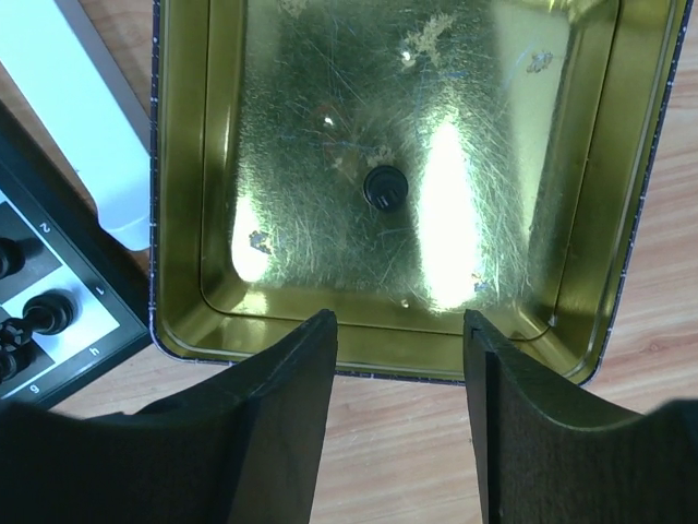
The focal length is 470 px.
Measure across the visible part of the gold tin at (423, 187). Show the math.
Physical size ≈ 17.1 cm
Edges: (155, 183), (642, 191)
Size in the image = √((642 - 155)² + (191 - 183)²) = 487 px
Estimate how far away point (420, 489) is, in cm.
25.6
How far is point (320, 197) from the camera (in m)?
0.212
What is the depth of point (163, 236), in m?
0.160
